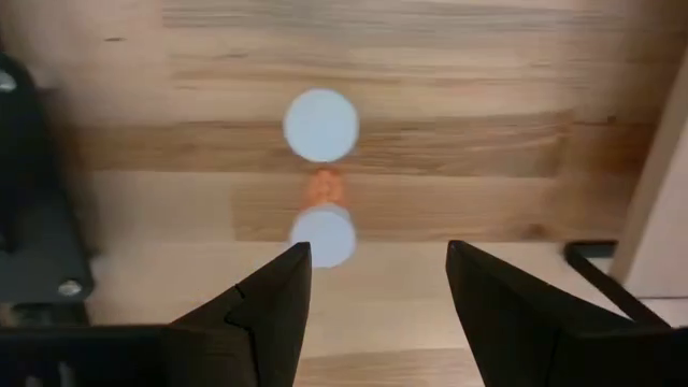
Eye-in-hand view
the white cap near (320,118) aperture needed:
3 centimeters
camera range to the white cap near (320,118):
12 centimeters
